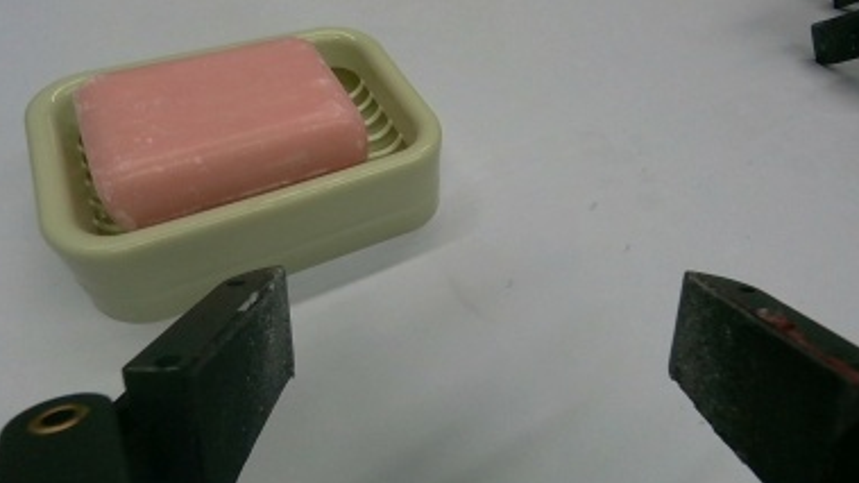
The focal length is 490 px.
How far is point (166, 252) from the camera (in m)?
0.134
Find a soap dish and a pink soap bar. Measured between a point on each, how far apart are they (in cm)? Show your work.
Soap dish: at (148, 270), depth ≈ 13.6 cm
Pink soap bar: at (218, 125), depth ≈ 14.0 cm
Gap across the image ≈ 4.5 cm
Depth gap = 14.0 − 13.6 = 0.4 cm
Distance = √(gap across the image² + depth gap²) = √(4.5² + 0.4²) = 4.5 cm
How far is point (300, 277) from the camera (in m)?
0.165
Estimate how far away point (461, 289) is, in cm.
16.9
